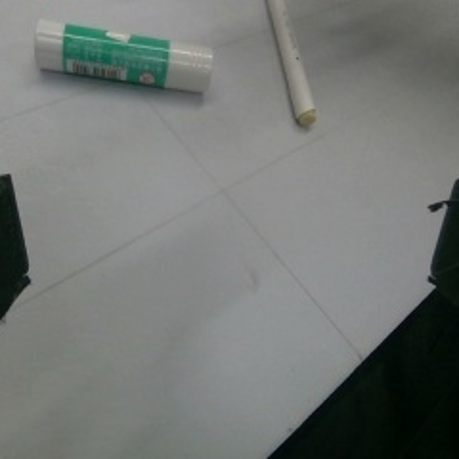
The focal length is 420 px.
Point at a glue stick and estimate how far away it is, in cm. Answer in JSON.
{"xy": [77, 50], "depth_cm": 21.8}
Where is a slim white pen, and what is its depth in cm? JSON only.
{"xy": [280, 20], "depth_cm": 29.9}
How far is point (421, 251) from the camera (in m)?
0.229
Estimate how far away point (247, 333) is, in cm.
18.3
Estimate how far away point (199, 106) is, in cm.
24.3
